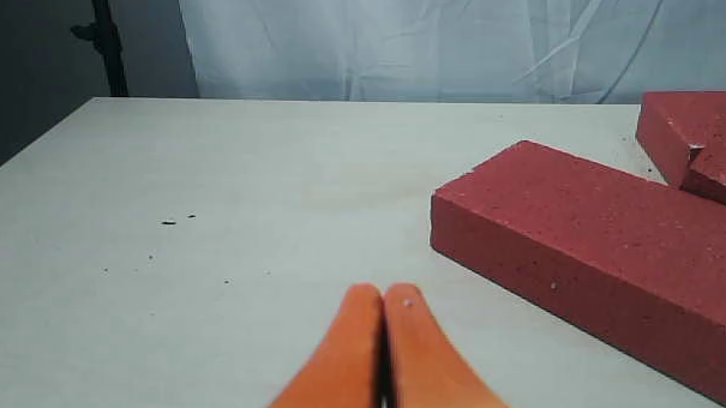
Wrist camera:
For alignment with the brick located at column 651, row 265, the direction of travel is right.
Depth-wise, along the approach, the brick located at column 651, row 265 lies in front of the fingers by 0.21 m.
